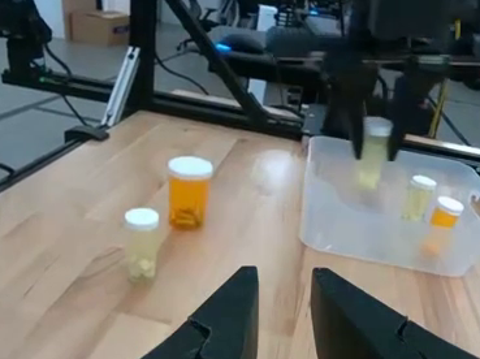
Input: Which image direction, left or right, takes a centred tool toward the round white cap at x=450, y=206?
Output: right
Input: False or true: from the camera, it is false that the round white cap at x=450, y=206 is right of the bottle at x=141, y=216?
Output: false
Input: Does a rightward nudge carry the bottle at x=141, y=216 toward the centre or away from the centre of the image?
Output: toward the centre
